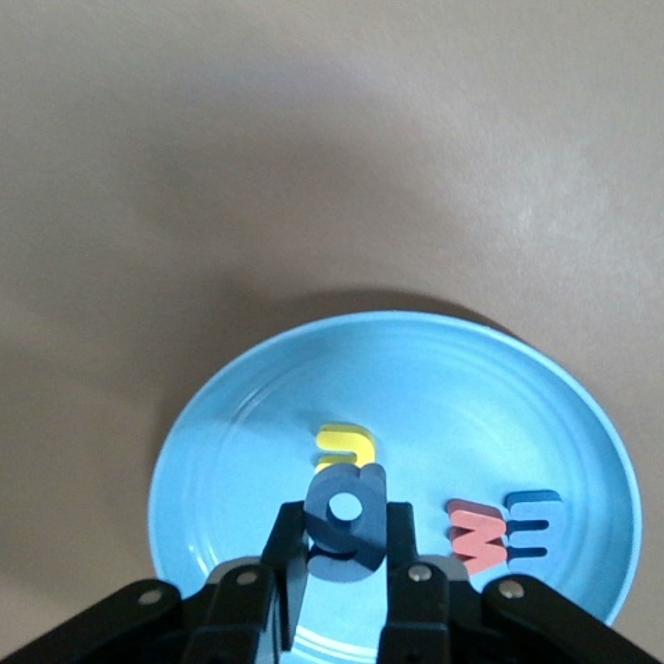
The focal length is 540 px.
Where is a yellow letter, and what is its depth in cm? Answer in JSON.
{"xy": [347, 443], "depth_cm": 21.7}
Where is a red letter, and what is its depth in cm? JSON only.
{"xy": [476, 534], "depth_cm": 22.8}
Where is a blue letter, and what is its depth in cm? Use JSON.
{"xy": [531, 523], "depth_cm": 23.1}
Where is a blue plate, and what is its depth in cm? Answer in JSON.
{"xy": [242, 417], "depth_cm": 21.6}
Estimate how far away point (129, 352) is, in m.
0.22
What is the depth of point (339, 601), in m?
0.25
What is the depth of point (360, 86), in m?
0.19
